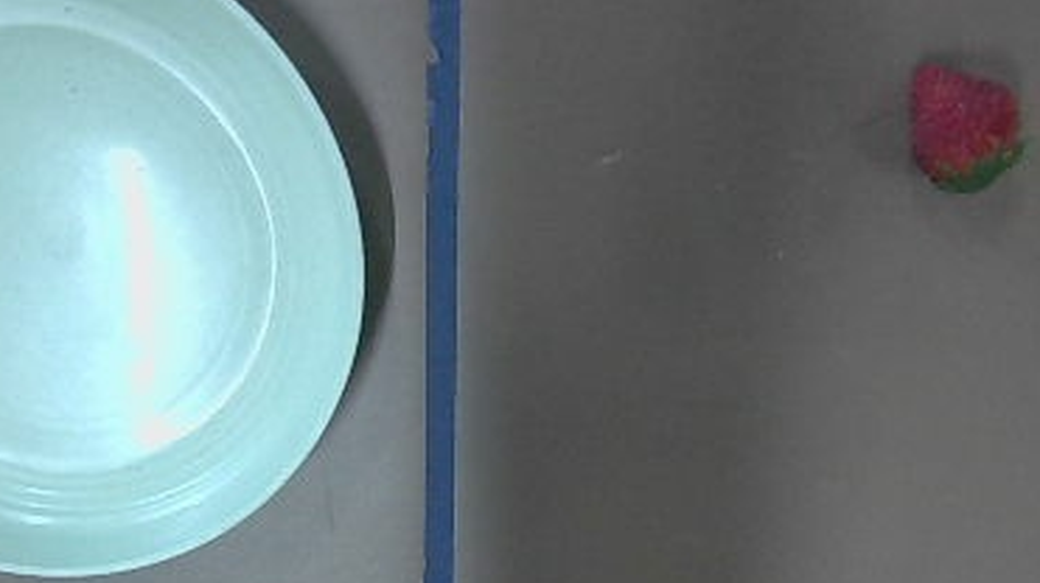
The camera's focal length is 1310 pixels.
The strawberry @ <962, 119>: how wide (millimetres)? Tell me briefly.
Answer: In reality, the strawberry @ <962, 119> is 30 mm wide.
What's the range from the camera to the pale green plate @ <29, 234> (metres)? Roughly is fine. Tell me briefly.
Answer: The distance between the lens and the pale green plate @ <29, 234> is 0.41 m.
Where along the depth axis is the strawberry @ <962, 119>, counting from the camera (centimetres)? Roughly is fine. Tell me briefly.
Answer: The z-distance from the camera to the strawberry @ <962, 119> is 38 cm.
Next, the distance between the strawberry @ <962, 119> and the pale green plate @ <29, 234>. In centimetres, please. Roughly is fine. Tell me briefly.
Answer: Taking depth into account, the strawberry @ <962, 119> and the pale green plate @ <29, 234> are 28 cm apart.
